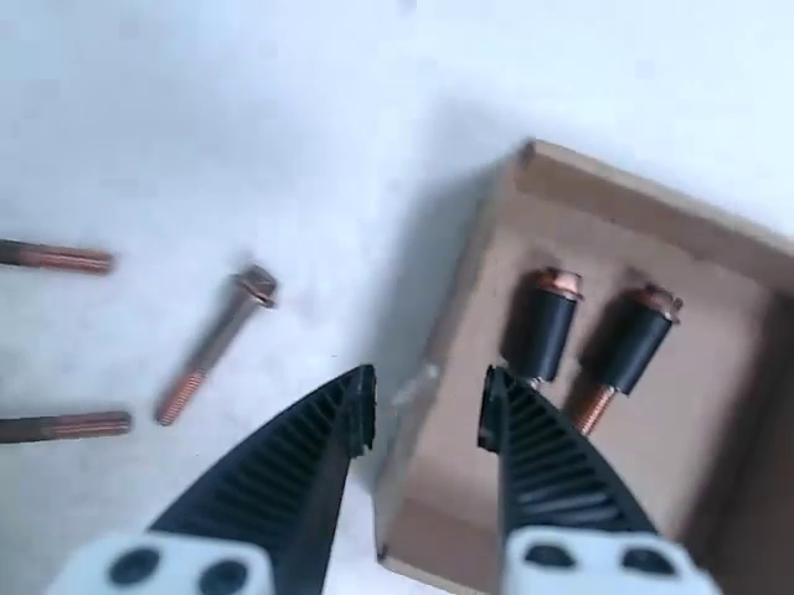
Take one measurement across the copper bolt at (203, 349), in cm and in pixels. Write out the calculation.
Real size ≈ 6.5 cm
Edge pixels: (162, 398), (268, 275)
Size in the image = sqrt((268 - 162)^2 + (398 - 275)^2) = 162 px
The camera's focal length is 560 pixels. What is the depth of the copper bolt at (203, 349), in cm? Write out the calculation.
Depth = focal length * real size / size in the image = 560 * 6.5 / 162 = 22.5 cm
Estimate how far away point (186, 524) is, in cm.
8.4
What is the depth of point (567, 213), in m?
0.223
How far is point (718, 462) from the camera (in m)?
0.235
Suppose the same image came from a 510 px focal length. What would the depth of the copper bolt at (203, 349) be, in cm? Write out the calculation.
Depth = focal length * real size / size in the image = 510 * 6.5 / 162 = 20.5 cm
